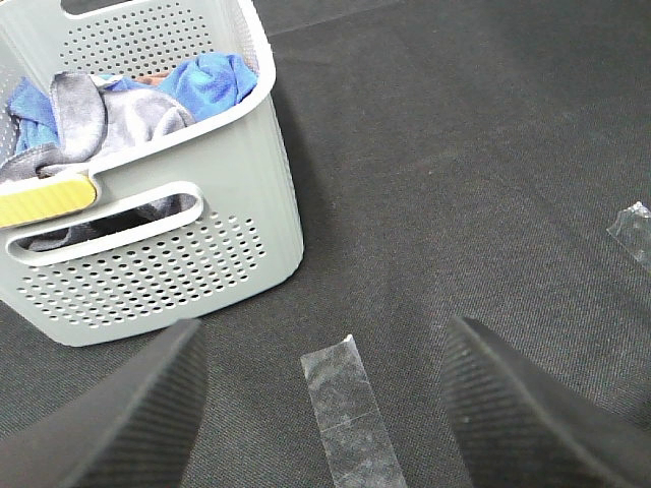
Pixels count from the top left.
Question: how far away is point (x=631, y=258) from the grey perforated plastic basket near (x=184, y=276)
(Unit: cm) Digits only.
Answer: 35.6

Question: Does the grey perforated plastic basket near (x=184, y=276) fall at a range of less than 59 cm from the camera?
Answer: yes

Question: closest to cam between point (x=111, y=345) and the small bright blue cloth near (x=209, y=82)?
Answer: point (x=111, y=345)

Question: For this image, is the camera closer to the greyish-lavender terry towel near (x=123, y=116) or not, when compared with point (x=205, y=141)?
Answer: no

Question: Measure how far point (x=428, y=18) and the small bright blue cloth near (x=209, y=82) are from each other. (Unit: cm) Digits only.
Answer: 34.7

Question: Depth of point (x=631, y=258) from the viewer? (Unit: cm) Digits only.
Answer: 41.2

Question: how far away is the greyish-lavender terry towel near (x=123, y=116) from point (x=205, y=141)
(Unit: cm) Digits only.
Answer: 23.4

